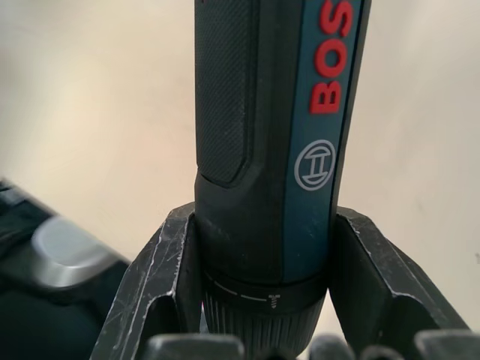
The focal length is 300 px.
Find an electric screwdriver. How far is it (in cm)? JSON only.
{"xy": [277, 61], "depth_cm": 5.5}
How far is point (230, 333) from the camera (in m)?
0.081
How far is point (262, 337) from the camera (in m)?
0.078
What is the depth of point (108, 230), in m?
0.191
